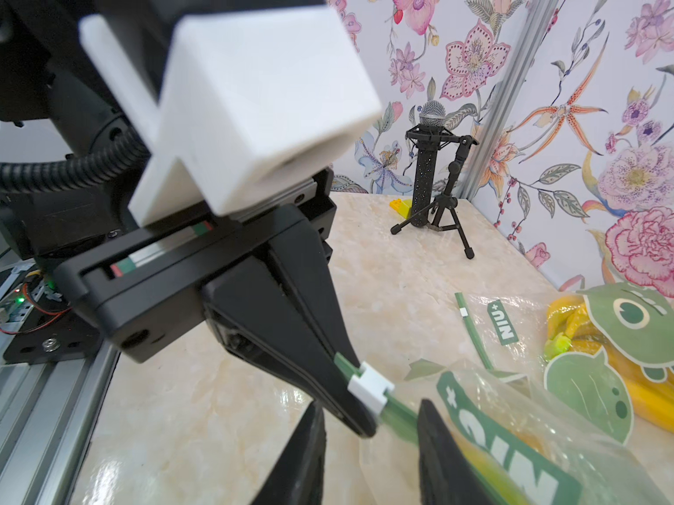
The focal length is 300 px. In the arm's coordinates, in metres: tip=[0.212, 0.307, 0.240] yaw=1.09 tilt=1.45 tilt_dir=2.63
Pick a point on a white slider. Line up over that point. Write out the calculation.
White slider: at (371, 389)
Going straight down, the gripper lands at: (367, 443)
Error right in the picture: about -0.002 m
Error up in the picture: about 0.012 m
Picture right, in the arm's axes = (cos(yaw), sin(yaw)) = (cos(1.09), sin(1.09)) = (0.462, 0.887)
Picture up, in the arm's axes = (-sin(yaw), cos(yaw)) = (-0.887, 0.462)
Move = error right * picture right + error up * picture up = -0.002 * (0.462, 0.887) + 0.012 * (-0.887, 0.462) = (-0.012, 0.004) m
New position = tip + move = (0.212, 0.307) + (-0.012, 0.004) = (0.200, 0.311) m
Distance to move = sqrt((-0.012)^2 + 0.004^2) = 0.013 m
Lined up before the move (within 0.02 m)? 0.013 < 0.02, so yes
